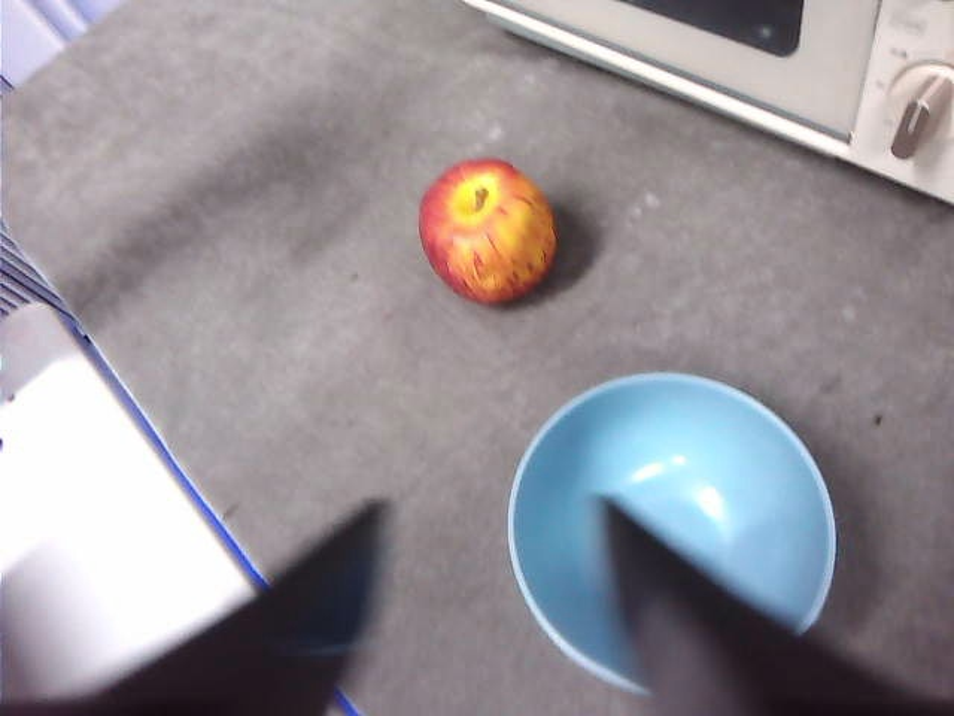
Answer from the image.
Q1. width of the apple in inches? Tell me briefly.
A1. Roughly 3 inches.

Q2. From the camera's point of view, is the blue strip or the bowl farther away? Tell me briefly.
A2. The blue strip.

